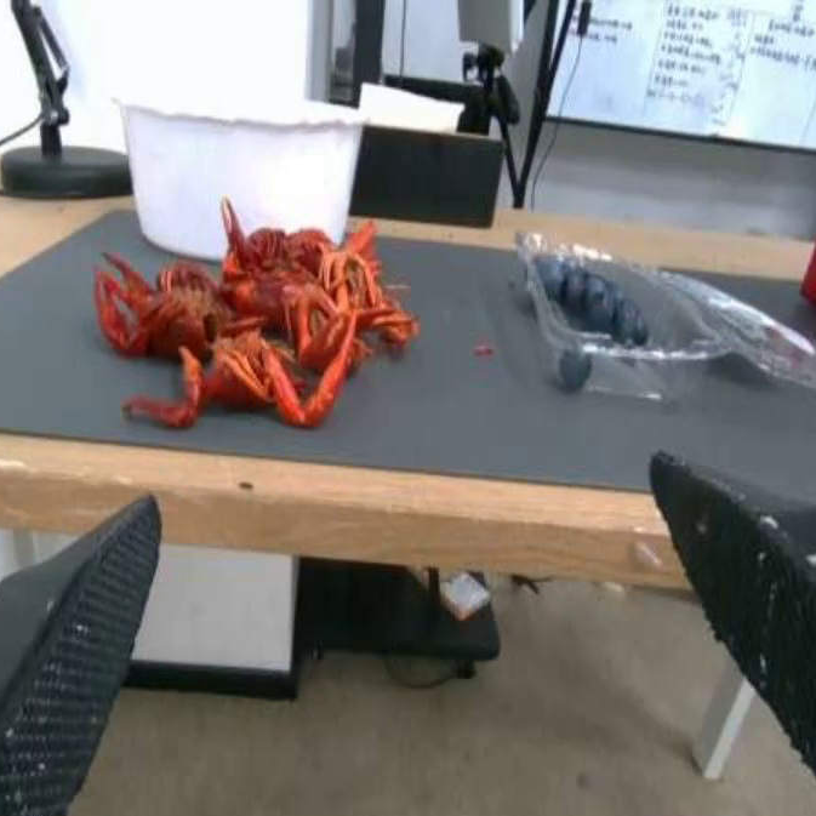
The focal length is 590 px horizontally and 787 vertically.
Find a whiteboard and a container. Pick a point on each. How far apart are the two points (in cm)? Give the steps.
Whiteboard: pixel (754, 70), depth ≈ 231.6 cm
Container: pixel (281, 159), depth ≈ 45.7 cm
Difference across the image ≈ 189.9 cm
Depth difference = 231.6 - 45.7 = 185.9 cm
Straight-line distance = √(difference across the image² + depth difference²) = √(189.9² + 185.9²) = 265.7 cm
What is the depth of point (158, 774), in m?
1.04
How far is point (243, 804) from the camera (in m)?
1.01
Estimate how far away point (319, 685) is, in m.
1.21
